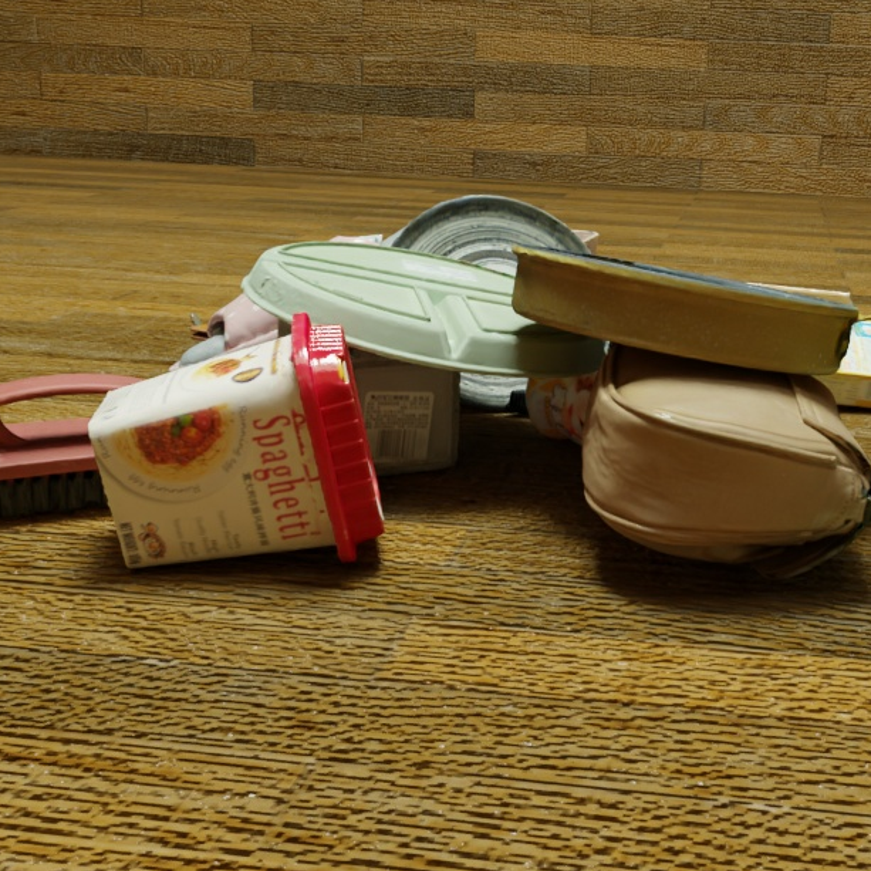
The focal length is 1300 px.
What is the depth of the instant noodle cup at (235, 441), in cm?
65.7
